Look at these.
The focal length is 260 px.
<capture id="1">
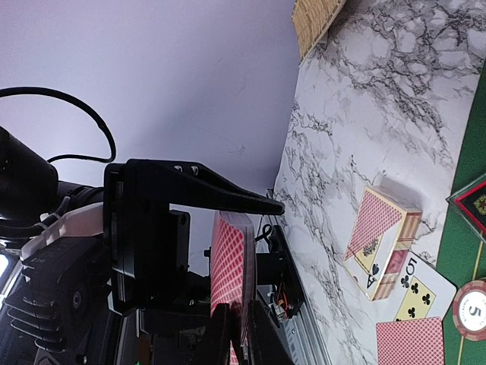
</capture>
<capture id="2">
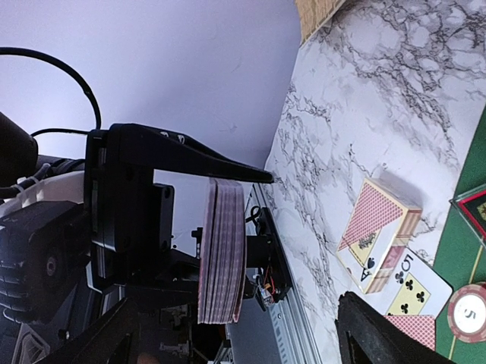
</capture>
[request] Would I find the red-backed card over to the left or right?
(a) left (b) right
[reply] (b) right
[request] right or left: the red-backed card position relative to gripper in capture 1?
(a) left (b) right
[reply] (b) right
